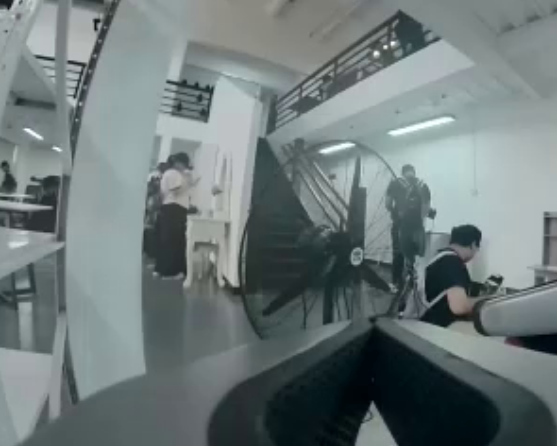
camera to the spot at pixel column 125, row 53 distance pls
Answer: Around 82.3 centimetres.
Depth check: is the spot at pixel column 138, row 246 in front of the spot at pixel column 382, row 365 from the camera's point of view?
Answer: No.
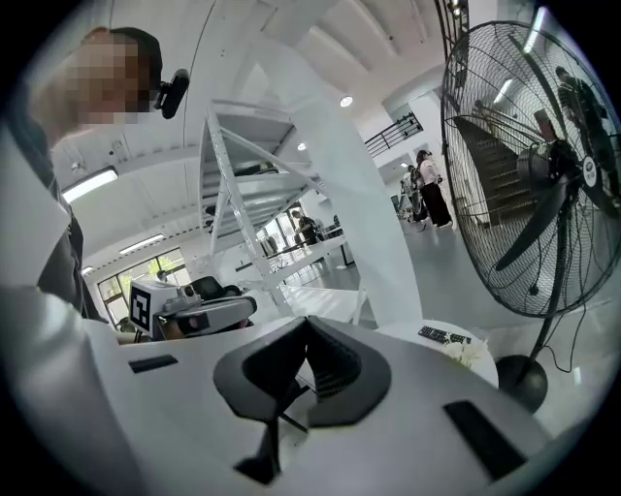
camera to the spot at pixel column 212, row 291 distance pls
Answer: Around 87.9 centimetres.
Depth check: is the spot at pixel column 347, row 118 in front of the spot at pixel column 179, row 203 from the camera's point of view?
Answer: Yes.
